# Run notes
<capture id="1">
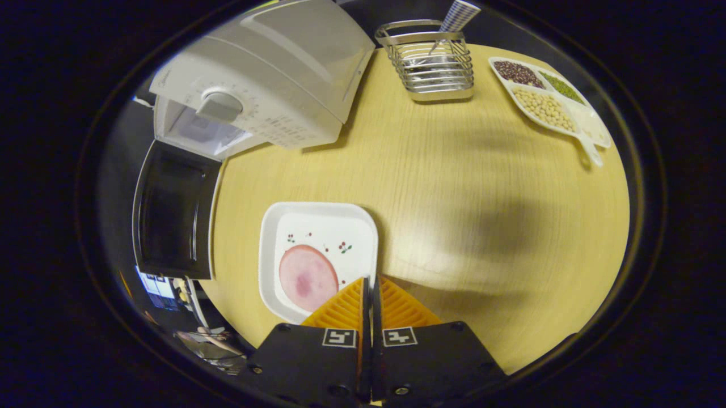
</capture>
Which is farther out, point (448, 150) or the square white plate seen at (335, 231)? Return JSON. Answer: {"value": "square white plate seen at (335, 231)"}
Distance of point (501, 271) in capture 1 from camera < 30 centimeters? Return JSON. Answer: {"value": true}
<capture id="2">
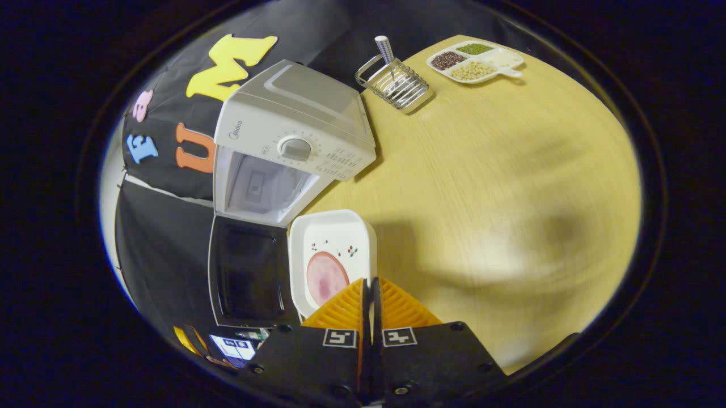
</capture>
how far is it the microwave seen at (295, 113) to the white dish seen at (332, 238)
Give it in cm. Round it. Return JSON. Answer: {"value_cm": 18}
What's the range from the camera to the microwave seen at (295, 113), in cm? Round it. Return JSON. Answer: {"value_cm": 18}
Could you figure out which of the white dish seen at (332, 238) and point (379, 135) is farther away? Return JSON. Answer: {"value": "point (379, 135)"}
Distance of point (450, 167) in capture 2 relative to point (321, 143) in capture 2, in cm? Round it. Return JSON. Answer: {"value_cm": 16}
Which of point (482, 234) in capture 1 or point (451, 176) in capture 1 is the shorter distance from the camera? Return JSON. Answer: {"value": "point (482, 234) in capture 1"}
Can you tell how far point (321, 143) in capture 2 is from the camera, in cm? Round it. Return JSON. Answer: {"value_cm": 22}
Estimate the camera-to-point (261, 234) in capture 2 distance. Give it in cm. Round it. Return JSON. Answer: {"value_cm": 49}
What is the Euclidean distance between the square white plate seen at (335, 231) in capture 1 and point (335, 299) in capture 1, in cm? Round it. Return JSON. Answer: {"value_cm": 8}
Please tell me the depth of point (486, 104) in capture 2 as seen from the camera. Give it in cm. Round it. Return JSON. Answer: {"value_cm": 16}
